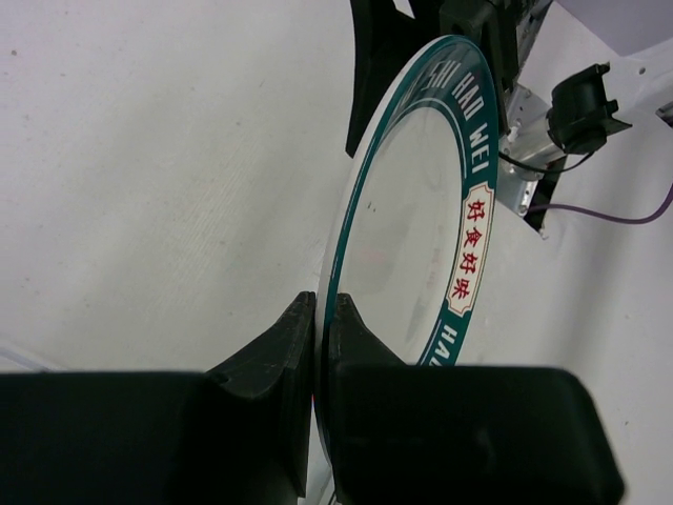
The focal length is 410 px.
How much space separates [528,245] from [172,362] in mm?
489

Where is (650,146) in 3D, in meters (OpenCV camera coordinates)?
(0.548, -0.196, 0.715)

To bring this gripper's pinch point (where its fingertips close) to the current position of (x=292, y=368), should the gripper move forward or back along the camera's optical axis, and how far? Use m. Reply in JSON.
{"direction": "back", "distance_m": 0.066}

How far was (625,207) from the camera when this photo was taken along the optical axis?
26.35 inches

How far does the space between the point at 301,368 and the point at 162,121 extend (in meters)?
0.435

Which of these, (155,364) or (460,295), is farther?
(155,364)

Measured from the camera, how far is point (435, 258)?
9.86 inches

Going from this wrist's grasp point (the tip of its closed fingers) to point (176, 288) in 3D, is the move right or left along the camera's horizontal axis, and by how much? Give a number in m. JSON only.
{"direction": "left", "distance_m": 0.165}

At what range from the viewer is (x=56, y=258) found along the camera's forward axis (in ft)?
1.304

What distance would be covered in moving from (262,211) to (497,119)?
0.996 feet

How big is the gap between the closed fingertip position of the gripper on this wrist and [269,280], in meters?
0.322

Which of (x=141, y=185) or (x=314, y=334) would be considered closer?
(x=314, y=334)

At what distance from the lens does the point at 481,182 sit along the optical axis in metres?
0.248

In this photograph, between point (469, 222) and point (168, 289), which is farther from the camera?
point (168, 289)

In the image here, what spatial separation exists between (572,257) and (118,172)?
61.8 cm

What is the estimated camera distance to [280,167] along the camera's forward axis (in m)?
0.488

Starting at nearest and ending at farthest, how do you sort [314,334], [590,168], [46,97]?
[314,334] → [46,97] → [590,168]

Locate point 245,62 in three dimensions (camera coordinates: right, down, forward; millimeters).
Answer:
(-114, -237, 496)

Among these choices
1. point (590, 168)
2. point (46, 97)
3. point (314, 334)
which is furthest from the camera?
point (590, 168)

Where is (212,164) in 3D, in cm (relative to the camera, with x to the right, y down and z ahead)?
(-14.3, -10.5, 46.3)

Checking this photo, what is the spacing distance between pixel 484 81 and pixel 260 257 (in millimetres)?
319

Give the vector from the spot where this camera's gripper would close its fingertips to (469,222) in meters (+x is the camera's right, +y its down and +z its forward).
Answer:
(0.089, -0.039, 0.112)

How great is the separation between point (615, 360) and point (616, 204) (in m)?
0.250

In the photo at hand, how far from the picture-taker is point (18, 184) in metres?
0.397

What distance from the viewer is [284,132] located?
1.632ft

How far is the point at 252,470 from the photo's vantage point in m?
0.060

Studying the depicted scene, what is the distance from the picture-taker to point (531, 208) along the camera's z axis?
1.974ft
